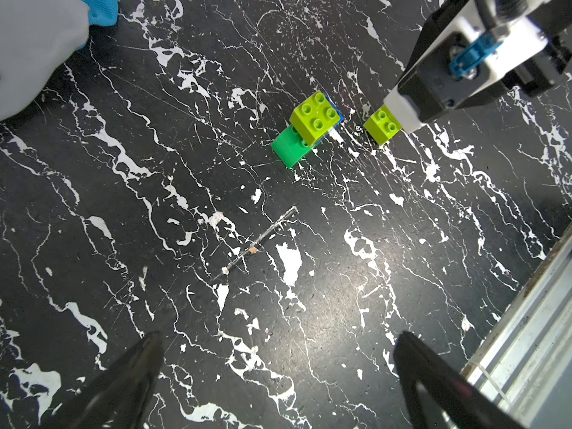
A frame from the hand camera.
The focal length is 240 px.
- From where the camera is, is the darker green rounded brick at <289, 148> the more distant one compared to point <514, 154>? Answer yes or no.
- No.
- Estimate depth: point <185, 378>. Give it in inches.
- 8.8 in.
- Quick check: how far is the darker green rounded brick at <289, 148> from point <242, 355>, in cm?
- 19.6 cm.
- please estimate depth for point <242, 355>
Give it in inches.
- 9.2 in.
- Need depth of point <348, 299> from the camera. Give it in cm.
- 26.1 cm.
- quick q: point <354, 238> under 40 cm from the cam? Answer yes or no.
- Yes.
